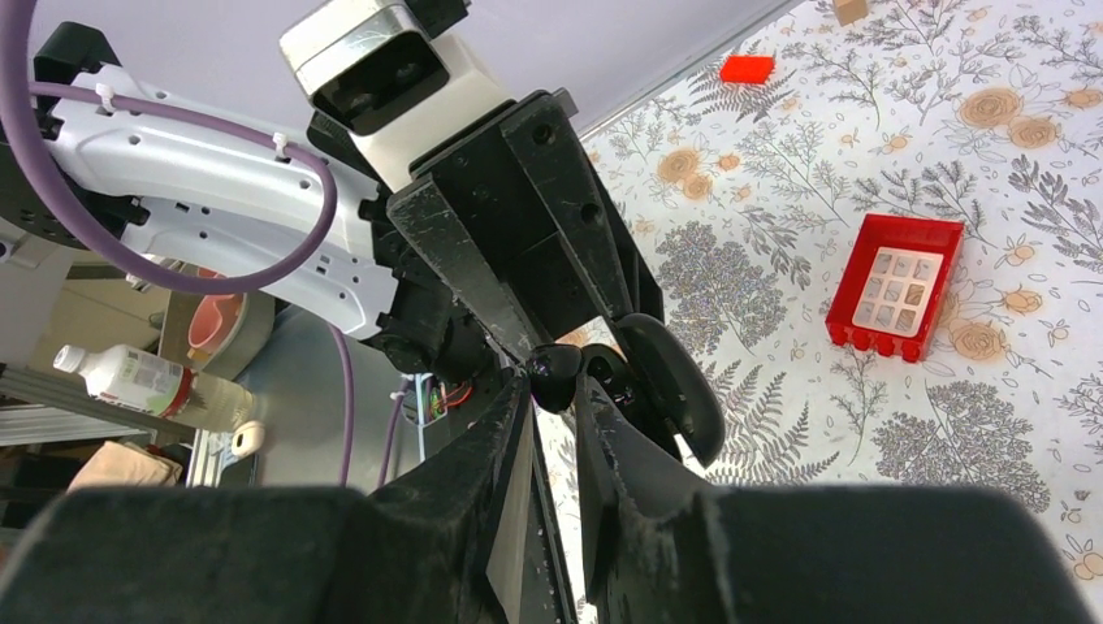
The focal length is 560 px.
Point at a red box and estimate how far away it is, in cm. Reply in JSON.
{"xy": [882, 315], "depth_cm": 42.0}
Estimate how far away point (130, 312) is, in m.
2.716
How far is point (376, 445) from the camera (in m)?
0.648
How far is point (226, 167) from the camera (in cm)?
32.1
